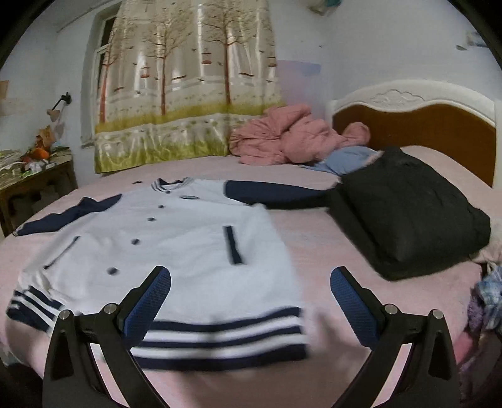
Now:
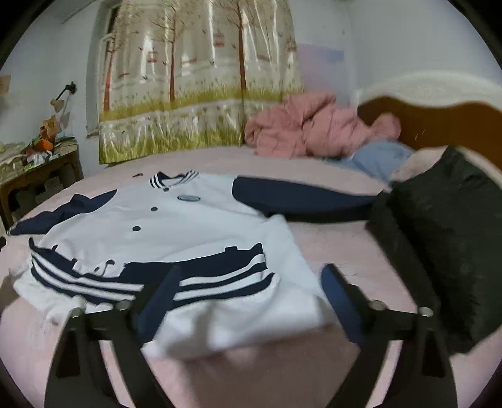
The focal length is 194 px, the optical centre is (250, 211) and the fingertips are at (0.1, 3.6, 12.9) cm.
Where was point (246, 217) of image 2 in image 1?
[237, 207]
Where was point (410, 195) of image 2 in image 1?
[349, 183]
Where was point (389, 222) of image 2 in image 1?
[339, 204]
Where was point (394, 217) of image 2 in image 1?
[343, 201]
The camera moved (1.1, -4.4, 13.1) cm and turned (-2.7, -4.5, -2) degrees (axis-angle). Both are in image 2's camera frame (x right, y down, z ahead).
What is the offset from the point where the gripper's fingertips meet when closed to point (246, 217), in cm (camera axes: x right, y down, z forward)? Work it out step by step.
Same point in image 1: (237, 207)
Lens distortion: small
With the camera's turn undone = (237, 207) rotated by (2.7, 4.5, 2) degrees = (253, 198)
Disparity in y = 198 - 217 = -19 px
Pixels from centre = 198 - 211 = -13 px
Depth = (focal length * move down - pixels from centre * move ahead) / disparity = (194 * (-4.4) - (-13) * 13.1) / (-19) = (-853.6 - (-170.3)) / (-19) = -683.3 / (-19) = 36.0 cm
Right of the camera = (x - centre x) * depth / focal length = (246 - 250) * 36.0 / 194 = -0.7 cm
Down from the camera = (y - centre y) * depth / focal length = (217 - 211) * 36.0 / 194 = 1.1 cm
From the fingertips = (right, down, depth) - fingertips = (-0.7, 1.1, 36.0) - (0.1, 3.6, 12.9) = (-0.8, -2.5, 23.1) cm
Between the fingers? no
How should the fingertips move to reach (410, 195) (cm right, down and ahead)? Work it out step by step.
Same point in image 1: (349, 183)
Lens distortion: too large to triangulate
Estimated depth ~ 20.0 cm
Right of the camera ~ 22.2 cm
Down from the camera ~ -2.2 cm
From the fingertips = (right, down, depth) - fingertips = (22.2, -2.2, 20.0) - (0.1, 3.6, 12.9) = (22.1, -5.8, 7.1) cm
Between the fingers? no
